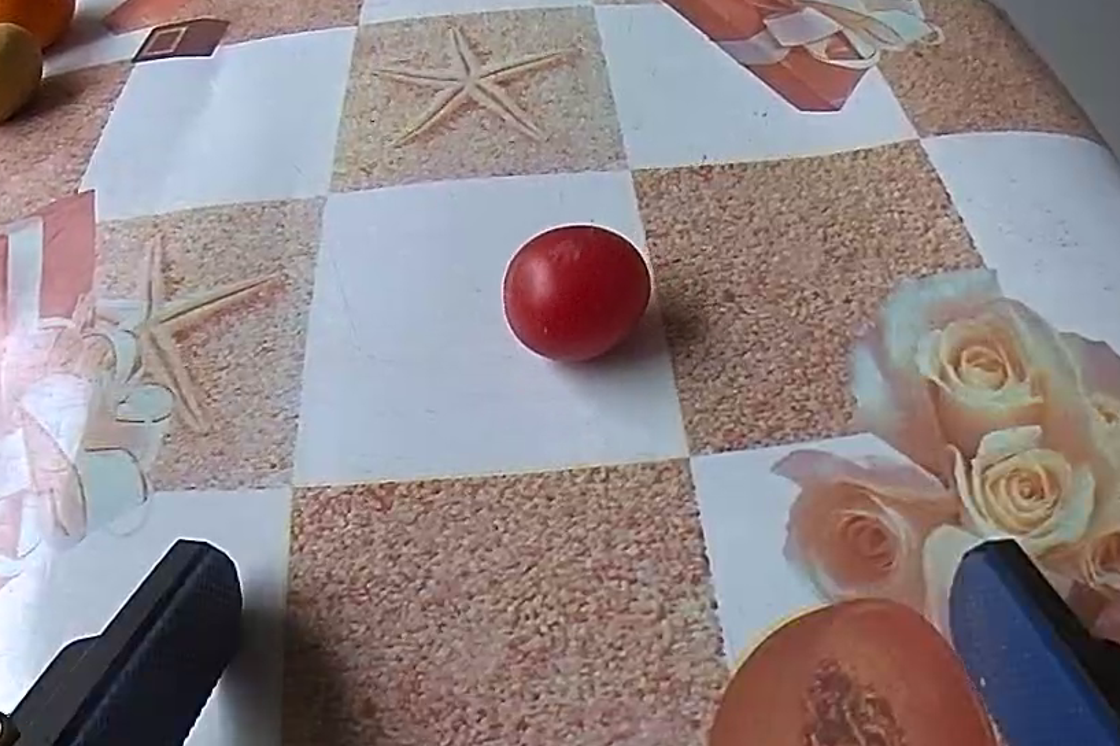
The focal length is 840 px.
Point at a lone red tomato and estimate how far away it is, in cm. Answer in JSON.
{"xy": [575, 290], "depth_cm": 12.6}
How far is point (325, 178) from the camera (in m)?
0.168
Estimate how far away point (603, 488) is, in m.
0.124
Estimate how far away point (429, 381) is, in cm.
13.6
